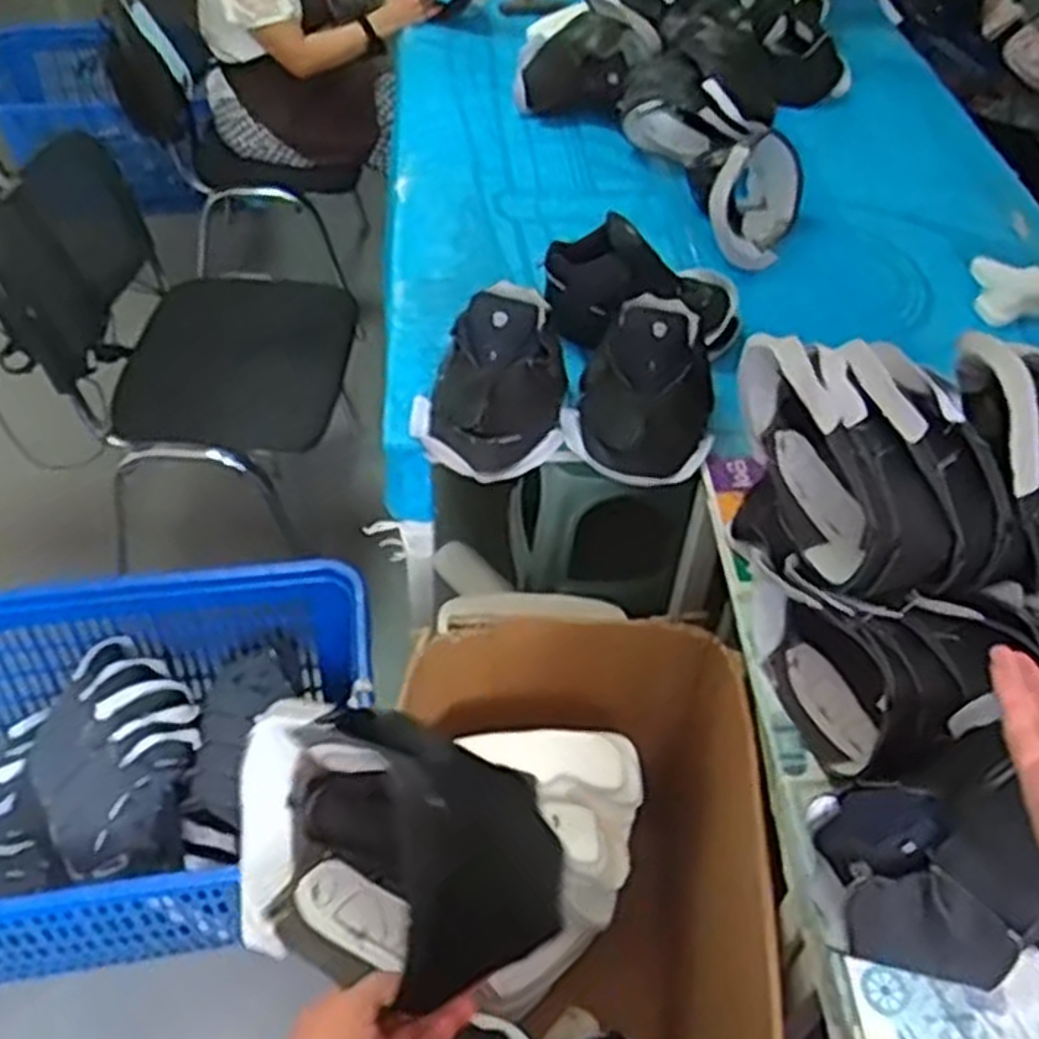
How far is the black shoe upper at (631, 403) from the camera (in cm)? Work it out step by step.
Edge pixels: (645, 295), (644, 488)
True size ≈ 25.6 cm
Apparent size = √((645 − 644)² + (488 − 295)²) = 193 px
Focal length ≈ 1000 px
Depth = focal length × true size / apparent size = 1000 × 25.6 / 193 = 132.6 cm
